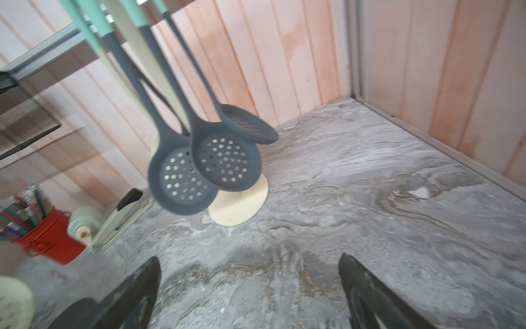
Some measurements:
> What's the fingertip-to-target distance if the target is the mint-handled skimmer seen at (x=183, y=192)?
206 millimeters
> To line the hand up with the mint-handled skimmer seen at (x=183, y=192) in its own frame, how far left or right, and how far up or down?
left 104 millimeters, down 72 millimeters
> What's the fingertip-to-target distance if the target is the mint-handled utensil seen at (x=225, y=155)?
177 millimeters
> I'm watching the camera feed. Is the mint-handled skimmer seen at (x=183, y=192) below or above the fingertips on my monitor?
above
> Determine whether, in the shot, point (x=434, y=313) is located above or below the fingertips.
below
